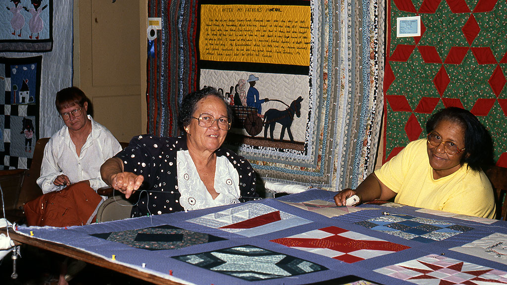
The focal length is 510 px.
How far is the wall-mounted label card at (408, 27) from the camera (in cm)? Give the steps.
Endpoints: (396, 26), (420, 26)
Physical span ≈ 15.6 cm
Apparent span = 420 - 396 = 24 px
Depth = focal length * physical span / apparent span = 510 * 15.6 / 24 = 331.5 cm
